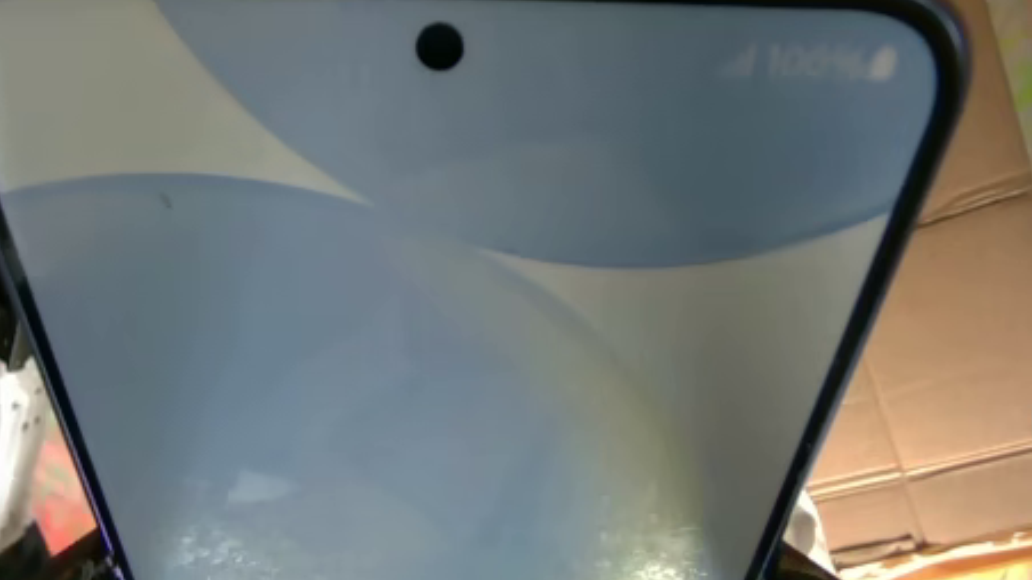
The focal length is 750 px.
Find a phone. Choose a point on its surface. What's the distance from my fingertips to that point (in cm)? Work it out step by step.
Where the fingertips would meet: pixel (442, 567), depth ≈ 9.5 cm
Phone: pixel (450, 213), depth ≈ 6.2 cm
Ahead = object depth - fingertip depth = 6.2 - 9.5 = -3.3 cm
Right of the fingertips ≈ 0.1 cm
Down from the fingertips ≈ -4.1 cm
Straight-line distance = √(ahead² + right² + down²) = √((-3.3)² + 0.1² + (-4.1)²) = 5.3 cm
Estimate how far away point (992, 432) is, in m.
0.899
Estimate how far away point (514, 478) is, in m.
0.077
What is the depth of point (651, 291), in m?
0.065
